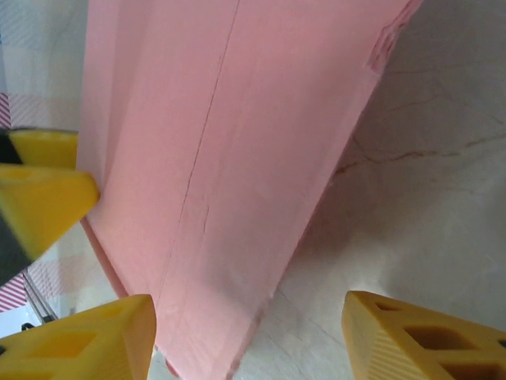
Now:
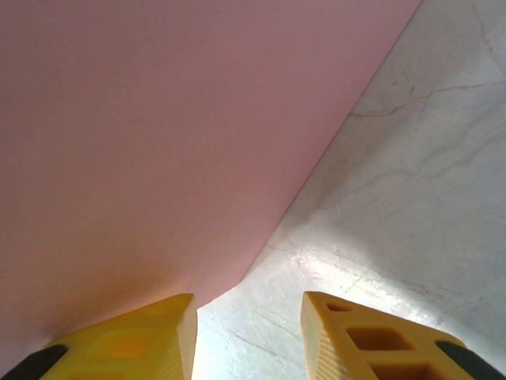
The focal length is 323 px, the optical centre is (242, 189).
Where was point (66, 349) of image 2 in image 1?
on the gripper
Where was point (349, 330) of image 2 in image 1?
on the gripper
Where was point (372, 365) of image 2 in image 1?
on the gripper
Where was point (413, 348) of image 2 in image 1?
on the gripper
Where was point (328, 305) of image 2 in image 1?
on the gripper
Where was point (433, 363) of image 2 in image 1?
on the gripper
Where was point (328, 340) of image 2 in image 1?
on the gripper
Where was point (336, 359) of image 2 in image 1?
on the gripper
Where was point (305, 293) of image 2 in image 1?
on the gripper
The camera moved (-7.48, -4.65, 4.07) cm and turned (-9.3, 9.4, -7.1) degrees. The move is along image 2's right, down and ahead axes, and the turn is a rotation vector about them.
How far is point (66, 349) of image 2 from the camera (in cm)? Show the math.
Match in image 1: it moves with the camera, so can't triangulate
Depth by eye: about 6.3 cm
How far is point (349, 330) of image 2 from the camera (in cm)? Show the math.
Match in image 1: it moves with the camera, so can't triangulate
Depth by eye: about 7.0 cm
